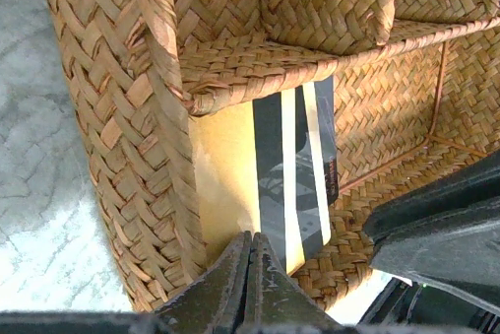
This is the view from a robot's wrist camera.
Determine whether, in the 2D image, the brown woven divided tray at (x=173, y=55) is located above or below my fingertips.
In the 2D image, the brown woven divided tray at (x=173, y=55) is above the fingertips.

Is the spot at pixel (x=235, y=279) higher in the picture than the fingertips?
No.

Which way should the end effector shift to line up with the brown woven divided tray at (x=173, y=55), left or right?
Going by the photo, left.

